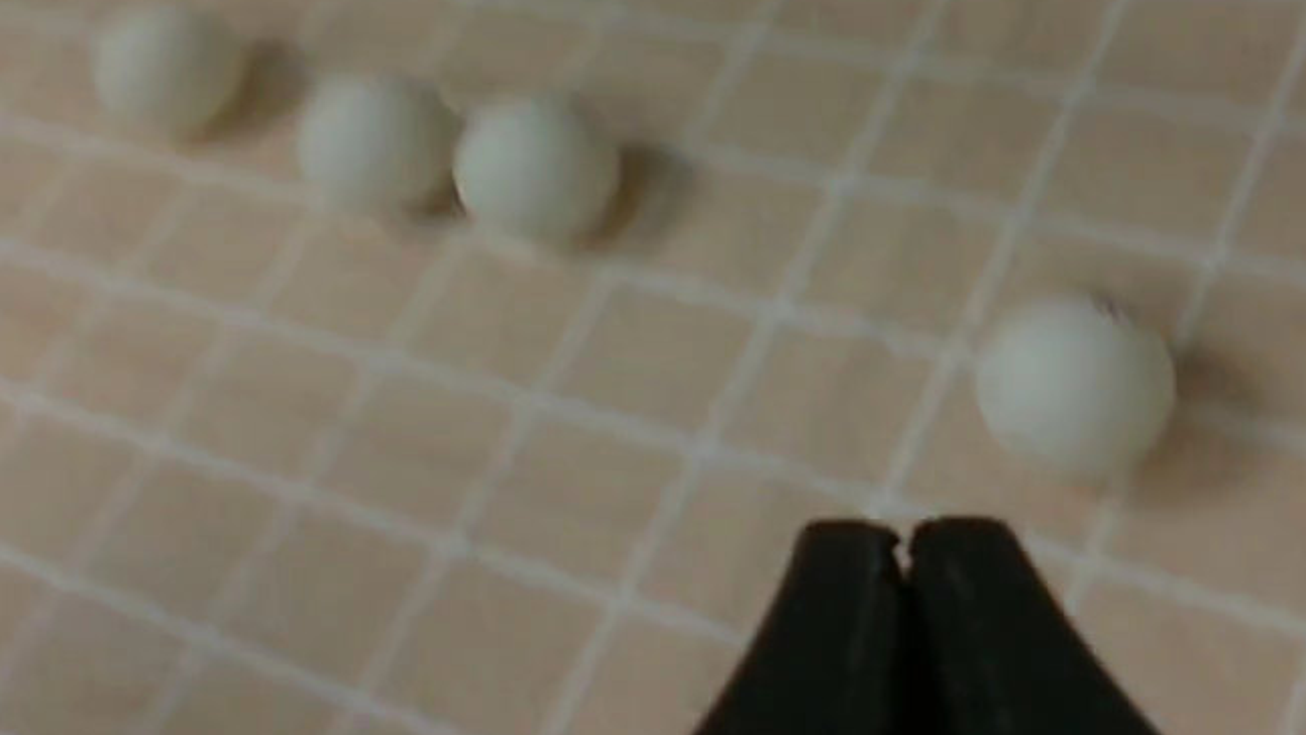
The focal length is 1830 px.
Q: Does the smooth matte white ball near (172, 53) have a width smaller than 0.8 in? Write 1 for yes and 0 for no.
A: 0
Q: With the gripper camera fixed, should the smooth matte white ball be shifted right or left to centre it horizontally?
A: right
